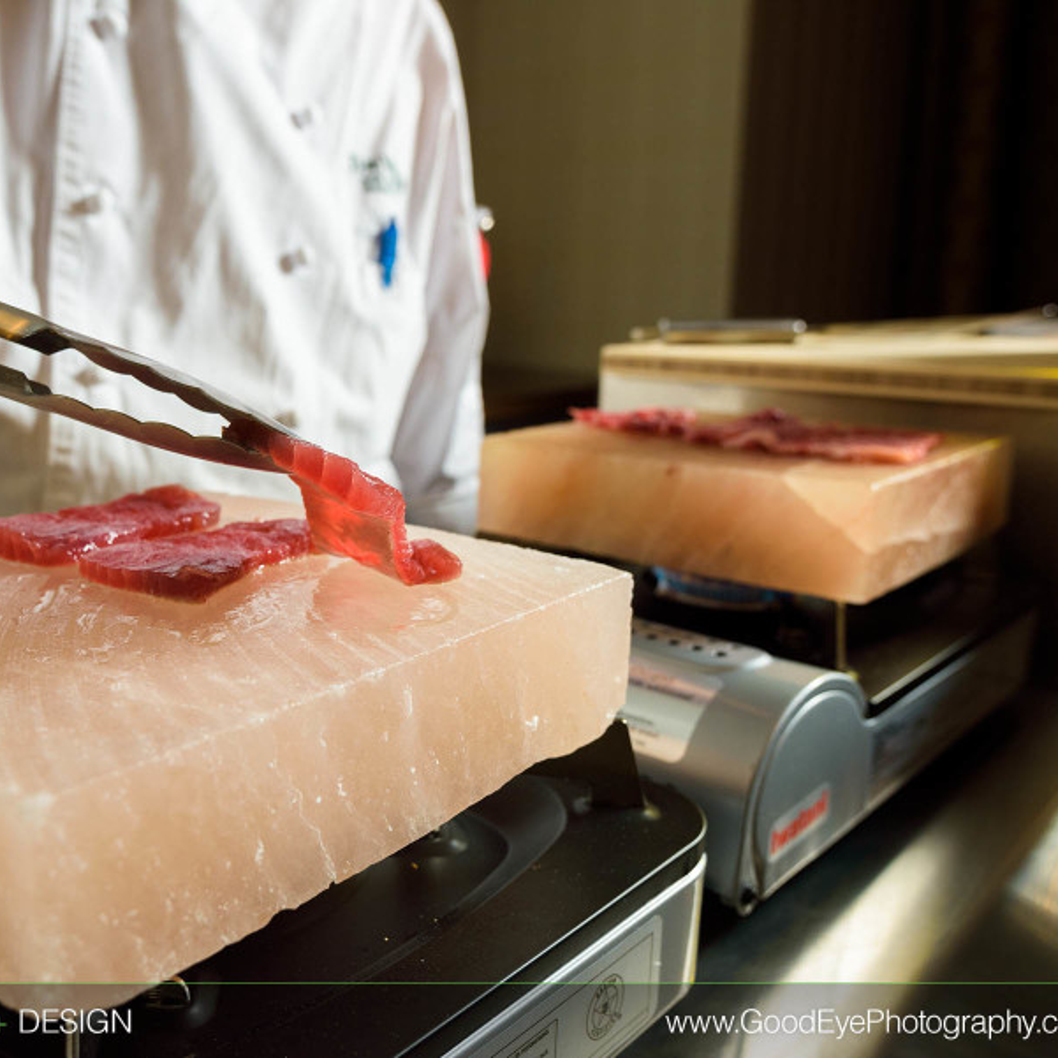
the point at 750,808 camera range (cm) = 57.0
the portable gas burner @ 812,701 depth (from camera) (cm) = 60.0
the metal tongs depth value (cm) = 47.1
